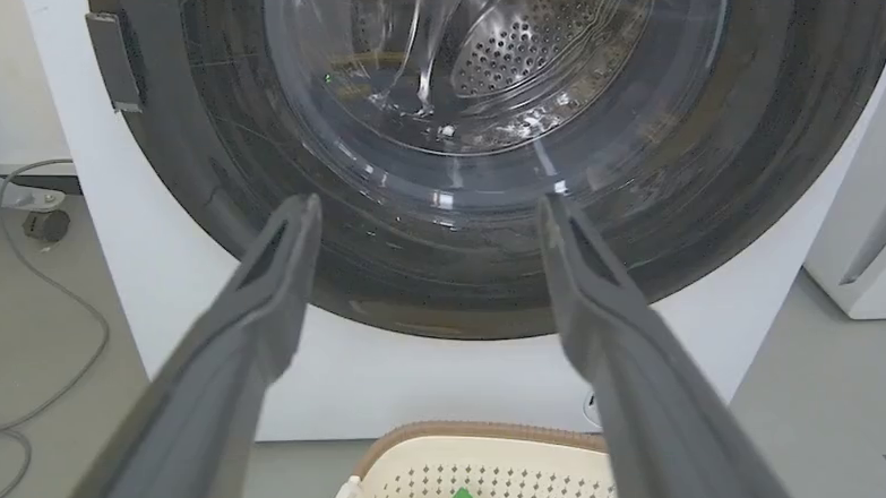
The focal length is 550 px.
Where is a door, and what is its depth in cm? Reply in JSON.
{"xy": [797, 69], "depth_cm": 34.9}
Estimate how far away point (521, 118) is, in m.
0.44
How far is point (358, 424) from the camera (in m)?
0.58
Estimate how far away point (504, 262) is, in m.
0.43
